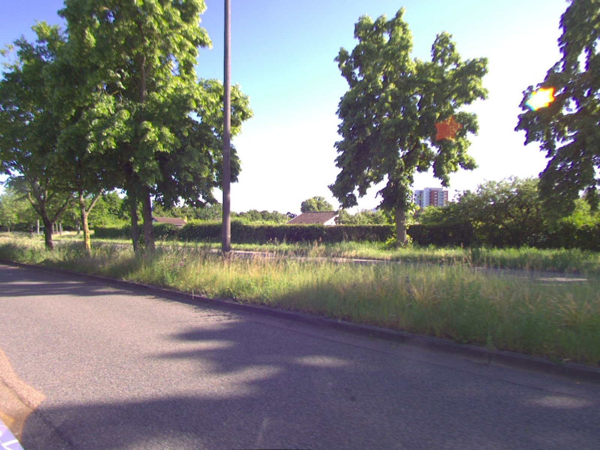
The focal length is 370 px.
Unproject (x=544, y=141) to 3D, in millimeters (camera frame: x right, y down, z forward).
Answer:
(10824, -3620, 17363)

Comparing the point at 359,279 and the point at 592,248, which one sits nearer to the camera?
the point at 359,279

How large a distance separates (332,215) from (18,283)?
1188 inches

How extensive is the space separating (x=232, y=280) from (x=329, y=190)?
1713 centimetres

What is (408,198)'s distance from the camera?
23.2 metres

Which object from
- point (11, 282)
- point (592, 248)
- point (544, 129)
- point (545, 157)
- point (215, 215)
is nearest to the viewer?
point (11, 282)

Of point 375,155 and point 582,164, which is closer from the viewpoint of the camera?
point 582,164

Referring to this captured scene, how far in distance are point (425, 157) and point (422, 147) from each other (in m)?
1.68

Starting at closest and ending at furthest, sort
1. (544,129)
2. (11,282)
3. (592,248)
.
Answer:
(11,282) < (544,129) < (592,248)

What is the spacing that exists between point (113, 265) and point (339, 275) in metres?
7.14

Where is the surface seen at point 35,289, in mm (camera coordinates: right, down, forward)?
(-7096, 1678, 9595)

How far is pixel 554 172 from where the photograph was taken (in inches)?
704

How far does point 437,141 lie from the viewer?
25.2 m

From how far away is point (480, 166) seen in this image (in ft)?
78.5

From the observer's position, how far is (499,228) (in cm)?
3021

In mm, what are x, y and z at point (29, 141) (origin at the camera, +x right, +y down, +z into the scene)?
(-12402, -3733, 16399)

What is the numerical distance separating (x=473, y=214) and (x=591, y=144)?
10426mm

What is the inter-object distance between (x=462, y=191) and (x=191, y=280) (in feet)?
88.0

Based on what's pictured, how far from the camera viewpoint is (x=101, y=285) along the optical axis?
405 inches

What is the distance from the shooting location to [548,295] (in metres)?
5.48

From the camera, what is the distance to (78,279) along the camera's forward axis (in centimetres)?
1119

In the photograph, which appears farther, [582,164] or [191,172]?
[582,164]

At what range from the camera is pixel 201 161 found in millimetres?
12077
